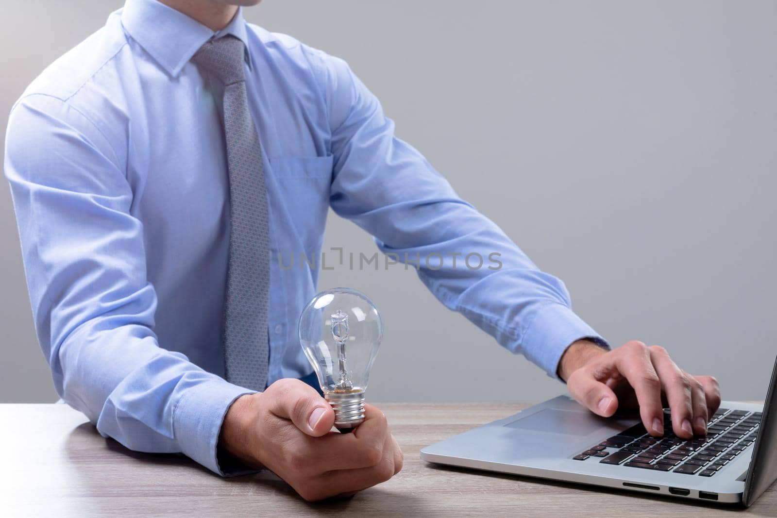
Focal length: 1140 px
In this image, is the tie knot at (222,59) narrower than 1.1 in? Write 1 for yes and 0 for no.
0

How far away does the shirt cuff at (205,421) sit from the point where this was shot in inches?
35 in

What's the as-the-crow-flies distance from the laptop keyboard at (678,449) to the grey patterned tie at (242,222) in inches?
19 in

